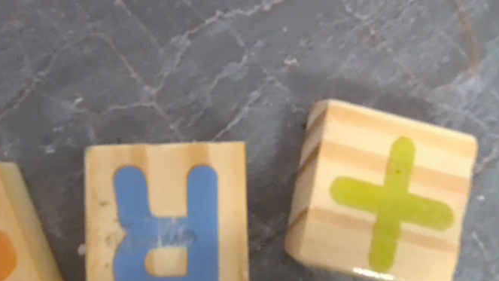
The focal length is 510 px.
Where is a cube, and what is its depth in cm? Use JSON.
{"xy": [168, 268], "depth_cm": 9.1}
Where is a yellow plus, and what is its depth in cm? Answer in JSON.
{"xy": [384, 199], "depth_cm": 9.4}
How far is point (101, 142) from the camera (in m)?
0.105
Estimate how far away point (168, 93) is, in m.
0.107
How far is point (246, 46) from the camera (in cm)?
10.8
